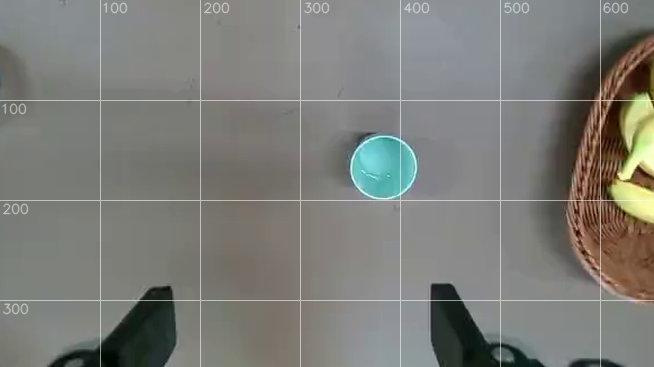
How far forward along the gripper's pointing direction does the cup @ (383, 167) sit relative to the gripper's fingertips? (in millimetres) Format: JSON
{"value_mm": 408}

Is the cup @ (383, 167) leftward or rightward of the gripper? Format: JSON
{"value": "right"}

